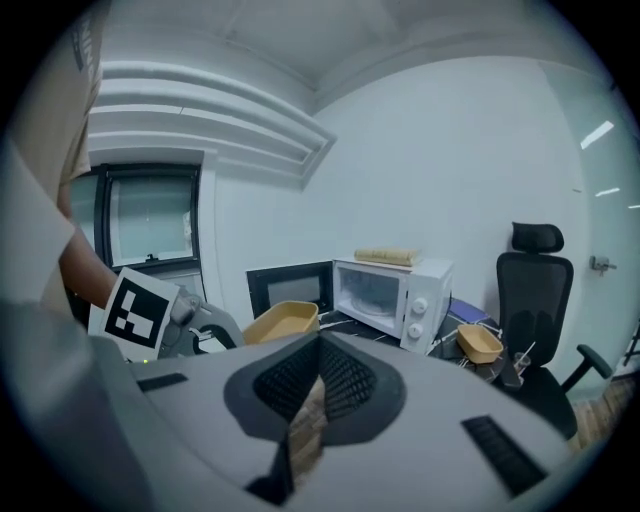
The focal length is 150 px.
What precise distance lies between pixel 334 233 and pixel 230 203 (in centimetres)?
93.4

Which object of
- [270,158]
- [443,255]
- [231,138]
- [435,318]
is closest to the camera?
[435,318]

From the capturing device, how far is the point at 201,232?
0.940 m

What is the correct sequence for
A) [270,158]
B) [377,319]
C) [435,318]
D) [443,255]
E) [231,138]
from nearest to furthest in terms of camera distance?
1. [435,318]
2. [377,319]
3. [443,255]
4. [231,138]
5. [270,158]

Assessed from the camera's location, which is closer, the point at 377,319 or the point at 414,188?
the point at 377,319

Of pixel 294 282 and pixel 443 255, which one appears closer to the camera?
pixel 294 282

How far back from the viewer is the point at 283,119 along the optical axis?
105.7 centimetres

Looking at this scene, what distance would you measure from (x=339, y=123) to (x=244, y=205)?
3.845 ft

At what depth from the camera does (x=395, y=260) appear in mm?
450

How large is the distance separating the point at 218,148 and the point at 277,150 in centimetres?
57.5

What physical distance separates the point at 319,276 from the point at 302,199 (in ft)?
3.937

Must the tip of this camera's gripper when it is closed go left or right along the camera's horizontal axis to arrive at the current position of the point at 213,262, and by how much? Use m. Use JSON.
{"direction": "left", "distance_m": 0.826}

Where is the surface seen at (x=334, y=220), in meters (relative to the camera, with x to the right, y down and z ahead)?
(0.117, -0.317, 1.318)

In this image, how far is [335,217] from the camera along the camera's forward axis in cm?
130.5

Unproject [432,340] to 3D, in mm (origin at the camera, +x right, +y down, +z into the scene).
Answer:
(363, 276, 388)

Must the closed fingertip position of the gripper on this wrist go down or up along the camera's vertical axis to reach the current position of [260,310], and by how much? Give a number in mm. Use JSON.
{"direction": "down", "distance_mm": 148}

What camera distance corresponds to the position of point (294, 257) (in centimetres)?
156.1

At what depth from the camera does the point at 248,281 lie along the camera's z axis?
48.4cm

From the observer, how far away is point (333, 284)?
2.152ft

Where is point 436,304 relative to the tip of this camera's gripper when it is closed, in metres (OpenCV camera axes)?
(0.296, 0.069, 0.209)

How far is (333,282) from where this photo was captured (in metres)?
0.654

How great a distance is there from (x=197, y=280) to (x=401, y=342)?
1578 mm

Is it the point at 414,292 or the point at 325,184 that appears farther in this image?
the point at 325,184

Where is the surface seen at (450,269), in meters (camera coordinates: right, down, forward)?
(0.440, 0.046, 0.421)

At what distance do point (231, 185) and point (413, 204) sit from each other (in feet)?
4.611

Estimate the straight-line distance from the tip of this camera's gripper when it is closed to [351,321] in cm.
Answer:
56.0

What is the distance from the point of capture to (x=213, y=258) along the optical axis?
1017mm
